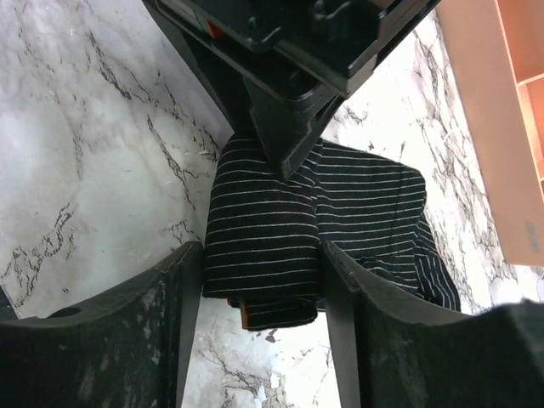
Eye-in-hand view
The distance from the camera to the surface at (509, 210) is 29.4 centimetres.
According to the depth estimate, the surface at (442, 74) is 27.5 centimetres from the camera.
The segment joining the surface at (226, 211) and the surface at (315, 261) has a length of 4.4 centimetres.
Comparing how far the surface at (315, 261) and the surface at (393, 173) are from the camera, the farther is the surface at (393, 173).
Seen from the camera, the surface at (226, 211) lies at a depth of 14.1 centimetres.
